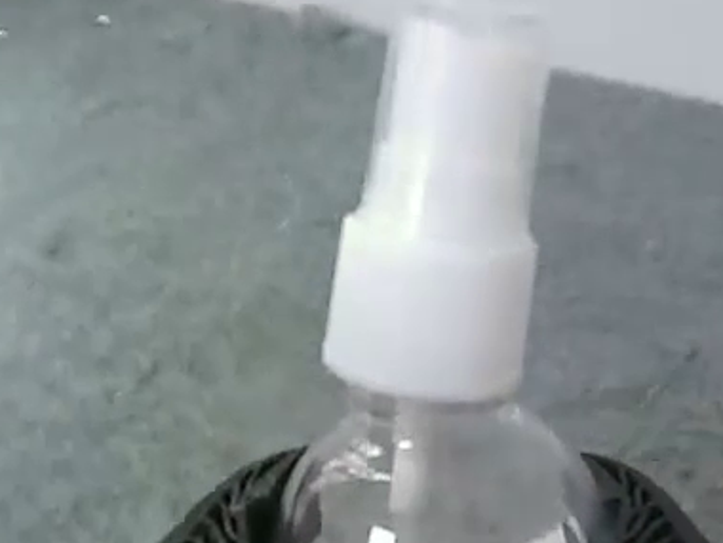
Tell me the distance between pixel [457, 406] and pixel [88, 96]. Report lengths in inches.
22 inches

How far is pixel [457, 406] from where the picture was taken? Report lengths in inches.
4 inches

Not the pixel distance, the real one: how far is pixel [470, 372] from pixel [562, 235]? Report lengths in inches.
15 inches

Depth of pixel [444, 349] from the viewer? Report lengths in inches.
4 inches

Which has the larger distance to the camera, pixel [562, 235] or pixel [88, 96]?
pixel [88, 96]

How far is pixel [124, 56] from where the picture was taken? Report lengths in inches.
25 inches

